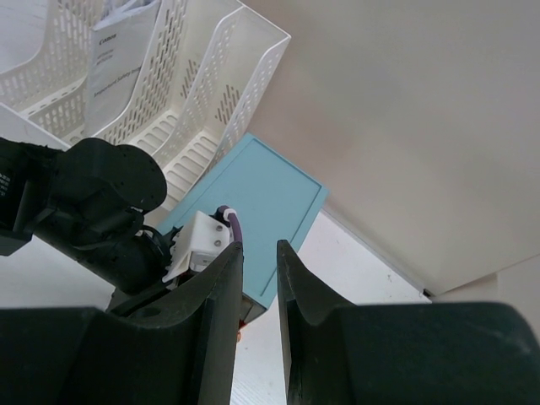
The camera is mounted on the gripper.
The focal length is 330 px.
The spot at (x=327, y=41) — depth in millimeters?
About 515 mm.
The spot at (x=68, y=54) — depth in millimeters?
About 571 mm.
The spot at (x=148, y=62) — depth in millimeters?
About 491 mm.
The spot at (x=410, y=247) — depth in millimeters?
About 673 mm.
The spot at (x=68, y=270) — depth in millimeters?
About 458 mm.
